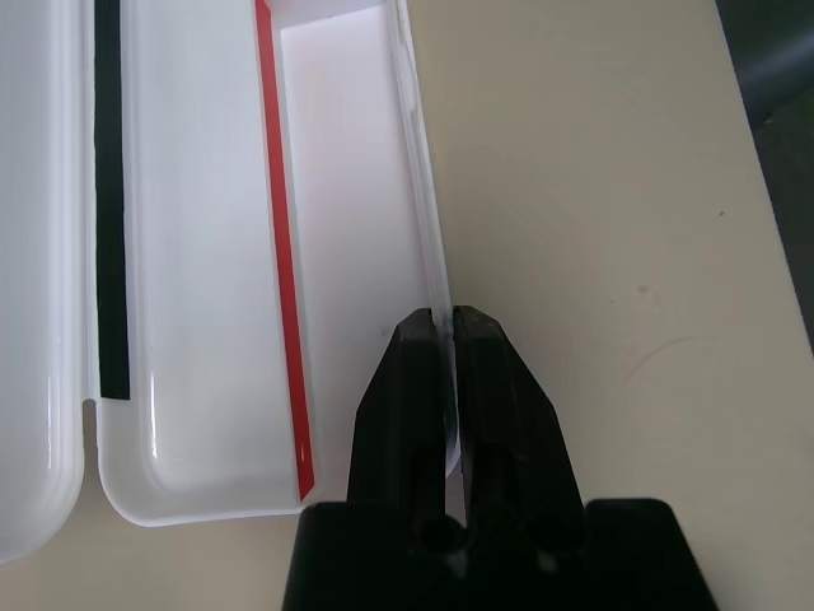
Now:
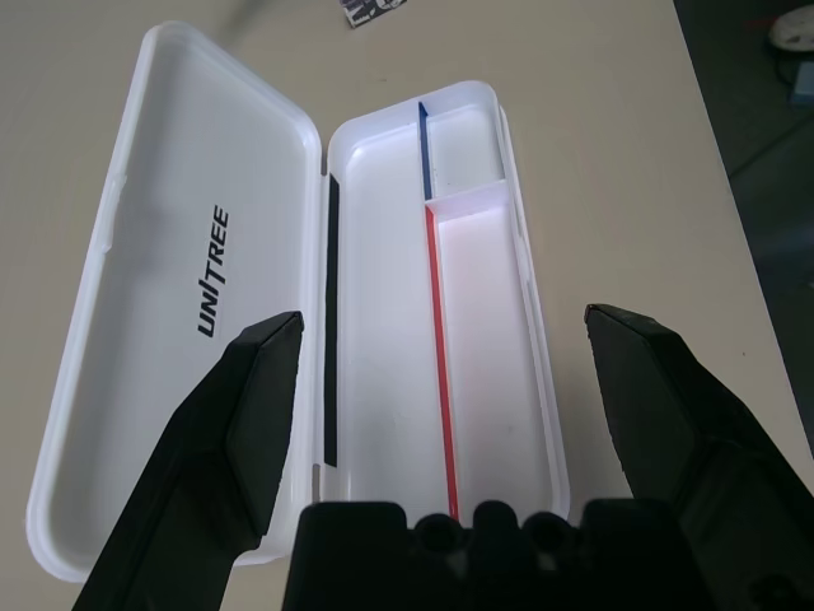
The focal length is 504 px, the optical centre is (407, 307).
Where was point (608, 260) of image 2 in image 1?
[526, 76]
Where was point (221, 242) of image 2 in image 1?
out of view
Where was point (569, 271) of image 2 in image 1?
[471, 95]
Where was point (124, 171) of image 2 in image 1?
out of view
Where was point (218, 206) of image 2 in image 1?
out of view
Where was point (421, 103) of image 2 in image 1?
out of view
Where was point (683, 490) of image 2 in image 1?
on the gripper
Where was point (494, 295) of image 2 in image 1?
[365, 135]
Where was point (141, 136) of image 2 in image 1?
out of view
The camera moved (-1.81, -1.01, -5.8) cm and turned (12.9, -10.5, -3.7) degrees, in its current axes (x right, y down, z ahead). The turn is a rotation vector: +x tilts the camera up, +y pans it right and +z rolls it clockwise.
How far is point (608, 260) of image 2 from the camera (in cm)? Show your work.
Same point in image 1: (526, 76)
Lens distortion: small
With the camera's turn undone = (526, 76) rotated by (-12.9, 10.5, 3.7) degrees = (628, 204)
Shift in y = 204 - 260 = -56 px
Pixels from centre = 204 - 307 = -103 px
Depth = (focal length × move down - pixels from centre × move ahead) / shift = (504 × (-1.01) - (-103) × (-5.8)) / (-56) = (-509.04 - 597.4) / (-56) = -1106.44 / (-56) = 19.8 cm
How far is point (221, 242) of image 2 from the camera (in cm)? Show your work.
Same point in image 1: out of view, so can't triangulate
Estimated depth ≈ 19.2 cm
